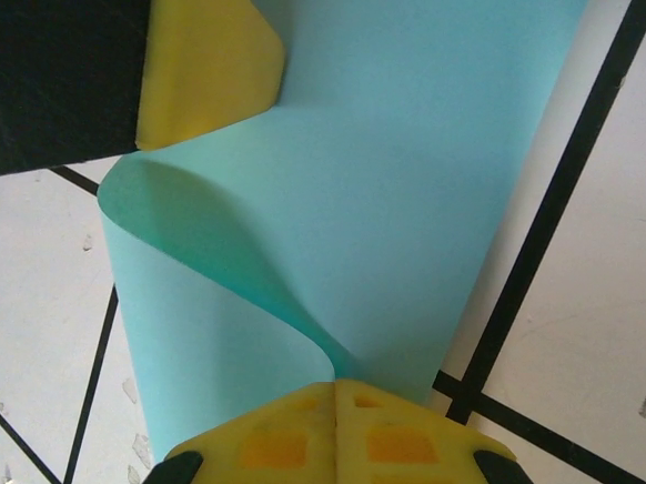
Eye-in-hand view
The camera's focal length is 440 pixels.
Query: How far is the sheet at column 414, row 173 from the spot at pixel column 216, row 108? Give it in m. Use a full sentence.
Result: A string stretched from the sheet at column 414, row 173 to the spot at pixel column 216, row 108 would measure 0.040 m.
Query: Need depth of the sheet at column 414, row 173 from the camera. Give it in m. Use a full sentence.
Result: The sheet at column 414, row 173 is at a depth of 0.085 m.
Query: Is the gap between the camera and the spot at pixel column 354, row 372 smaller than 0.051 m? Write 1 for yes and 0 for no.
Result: 0
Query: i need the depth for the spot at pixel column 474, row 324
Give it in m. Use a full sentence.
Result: From the lens, the spot at pixel column 474, row 324 is about 0.082 m away.
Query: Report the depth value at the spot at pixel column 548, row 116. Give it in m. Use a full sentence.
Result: In this image, the depth of the spot at pixel column 548, row 116 is roughly 0.075 m.
